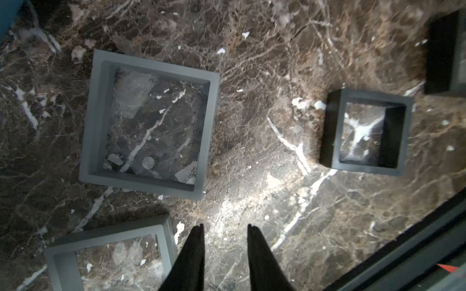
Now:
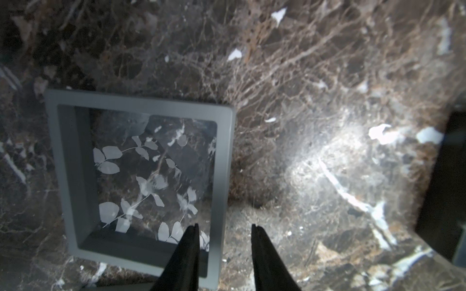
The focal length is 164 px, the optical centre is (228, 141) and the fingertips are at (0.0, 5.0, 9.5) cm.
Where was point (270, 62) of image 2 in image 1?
[240, 58]
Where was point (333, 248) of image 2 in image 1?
[276, 177]
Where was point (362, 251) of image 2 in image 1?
[293, 178]
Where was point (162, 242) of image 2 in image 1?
[157, 178]
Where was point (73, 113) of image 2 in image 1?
[108, 71]
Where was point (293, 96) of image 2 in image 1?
[253, 77]
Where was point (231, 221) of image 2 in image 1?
[211, 159]
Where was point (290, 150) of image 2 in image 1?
[251, 110]
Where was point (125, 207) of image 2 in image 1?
[129, 149]
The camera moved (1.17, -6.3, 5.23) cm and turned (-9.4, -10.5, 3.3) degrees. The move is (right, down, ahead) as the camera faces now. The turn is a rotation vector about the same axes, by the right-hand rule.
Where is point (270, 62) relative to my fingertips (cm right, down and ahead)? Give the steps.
In image 1: (240, 58)
Lens distortion: small, but non-square pixels can throw off triangulation
Estimated depth ≈ 9.0 cm
Right of the camera ≈ 2.3 cm
Down from the camera ≈ -4.1 cm
Offset = (right, down, depth) - fingertips = (2.3, -4.1, 9.0) - (0.0, 5.0, 9.5) = (2.3, -9.1, -0.5) cm
Between the fingers? no
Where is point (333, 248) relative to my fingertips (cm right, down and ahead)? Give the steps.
In image 1: (276, 177)
Lens distortion: small
Without the rotation = (276, 177) rotated by (9.4, 10.5, -3.3) degrees = (311, 147)
Shift in y = 147 - 248 = -101 px
Pixels from centre = 147 - 141 = 6 px
Depth = (focal length × move down - pixels from centre × move ahead) / shift = (164 × (-6.3) - 6 × 5.23) / (-101) = (-1033.2 - 31.38) / (-101) = -1064.58 / (-101) = 10.5 cm
Right of the camera ≈ 6.7 cm
Down from the camera ≈ 6.5 cm
Offset = (right, down, depth) - fingertips = (6.7, 6.5, 10.5) - (0.0, 5.0, 9.5) = (6.7, 1.5, 1.0) cm
Between the fingers? no
